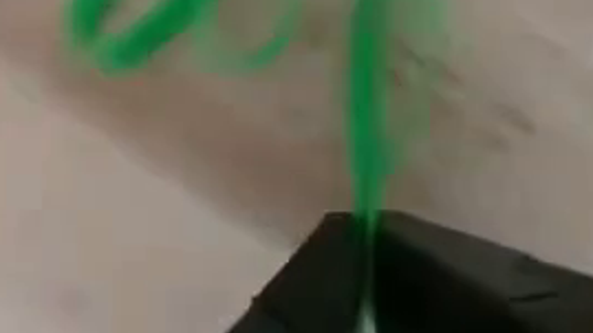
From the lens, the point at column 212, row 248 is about 4.7 in away.
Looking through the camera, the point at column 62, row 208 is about 4.7 in away.
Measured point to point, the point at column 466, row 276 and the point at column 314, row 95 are 1.6 in apart.
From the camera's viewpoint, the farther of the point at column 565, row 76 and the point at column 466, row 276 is the point at column 565, row 76.
